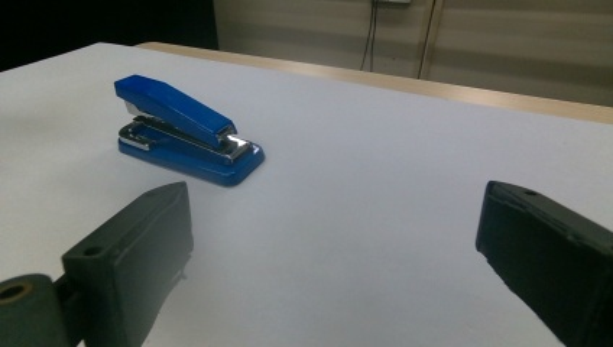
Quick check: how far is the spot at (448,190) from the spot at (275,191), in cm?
13
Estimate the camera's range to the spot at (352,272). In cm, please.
18
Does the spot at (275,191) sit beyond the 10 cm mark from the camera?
yes
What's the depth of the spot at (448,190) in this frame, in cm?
23
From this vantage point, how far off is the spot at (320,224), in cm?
21
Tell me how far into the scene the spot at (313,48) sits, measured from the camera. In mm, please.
1493
